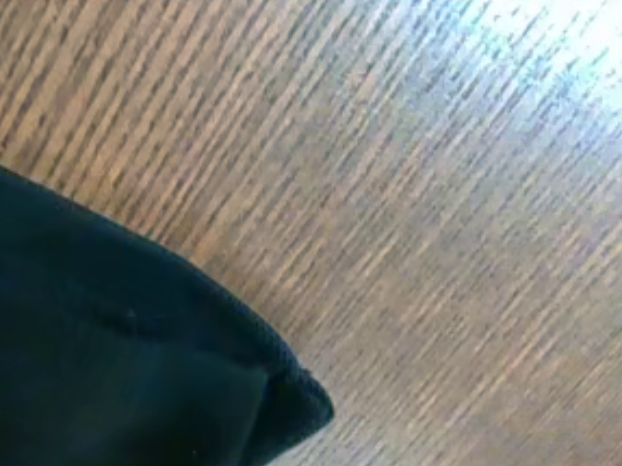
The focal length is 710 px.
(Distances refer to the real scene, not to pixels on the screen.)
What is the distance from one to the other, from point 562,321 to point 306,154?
6.9cm

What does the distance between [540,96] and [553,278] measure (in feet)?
0.12

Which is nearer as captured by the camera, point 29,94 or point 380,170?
point 29,94

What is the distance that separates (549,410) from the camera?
0.16 metres

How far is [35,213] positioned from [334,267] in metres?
0.05

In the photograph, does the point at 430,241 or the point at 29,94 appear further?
the point at 430,241

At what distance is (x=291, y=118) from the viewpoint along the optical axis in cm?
11.1

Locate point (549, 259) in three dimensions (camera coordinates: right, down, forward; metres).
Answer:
(0.044, 0.005, 0.142)

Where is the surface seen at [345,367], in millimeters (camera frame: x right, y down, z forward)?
(6, 26, 137)

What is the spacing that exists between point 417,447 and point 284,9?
0.10 meters

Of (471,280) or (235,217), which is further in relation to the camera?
(471,280)

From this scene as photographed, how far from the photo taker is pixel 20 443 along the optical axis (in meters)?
0.12

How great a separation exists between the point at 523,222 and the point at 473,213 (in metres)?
0.01

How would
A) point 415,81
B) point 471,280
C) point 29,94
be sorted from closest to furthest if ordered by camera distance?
point 29,94 < point 415,81 < point 471,280

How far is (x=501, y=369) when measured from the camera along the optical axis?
15.1cm

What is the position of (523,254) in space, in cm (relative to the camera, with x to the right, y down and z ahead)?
(3.9, 0.4, 13.9)

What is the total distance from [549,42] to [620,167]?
0.03 metres

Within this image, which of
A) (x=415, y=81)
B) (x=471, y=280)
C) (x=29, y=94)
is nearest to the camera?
(x=29, y=94)

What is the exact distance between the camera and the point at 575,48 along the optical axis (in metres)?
0.12

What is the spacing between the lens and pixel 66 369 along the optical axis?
11.4 centimetres

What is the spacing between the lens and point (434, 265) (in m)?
0.13

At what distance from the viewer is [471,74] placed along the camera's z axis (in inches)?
4.69

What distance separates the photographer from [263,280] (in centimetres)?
12.2
